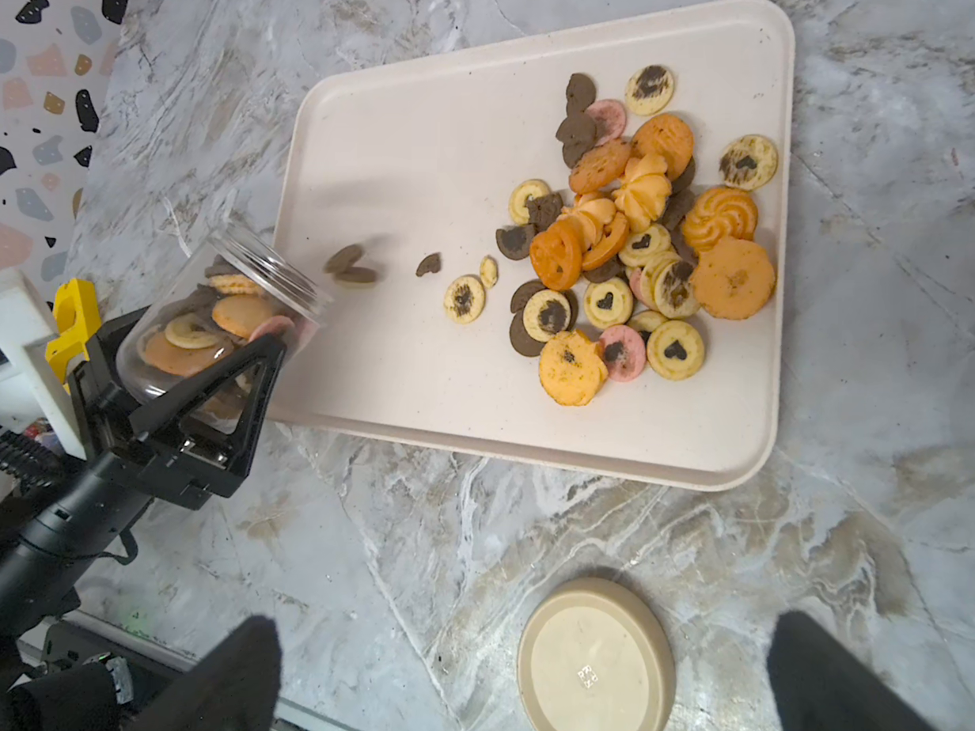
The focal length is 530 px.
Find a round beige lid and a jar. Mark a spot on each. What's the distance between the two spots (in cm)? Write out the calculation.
Round beige lid: pixel (593, 653), depth ≈ 27.5 cm
Jar: pixel (240, 294), depth ≈ 30.6 cm
Difference across the image ≈ 26.6 cm
Depth difference = 30.6 − 27.5 = 3.1 cm
Total distance = √(difference across the image² + depth difference²) = √(26.6² + 3.1²) = 26.8 cm
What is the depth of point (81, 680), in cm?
39.7
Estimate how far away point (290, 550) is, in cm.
38.9
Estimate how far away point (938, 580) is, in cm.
24.0
